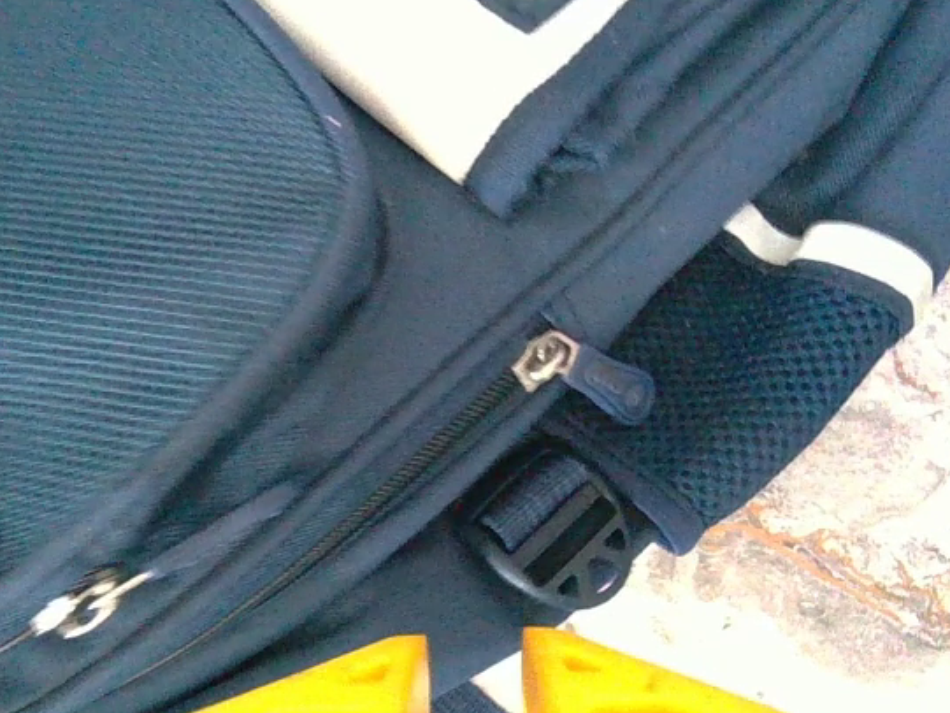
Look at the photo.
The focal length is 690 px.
Query: How far do I need to slide sideways to line up with the black plastic strap buckle at <554, 550>? Measure in millimetres. Roughly is fine. Just the number. Use signs: + is right.
Result: 18
Query: Suppose you drive the end effector forward by 20 millimeters. Would you still come up short of the black plastic strap buckle at <554, 550>? Write 1 for yes and 0 for no.
Result: 1
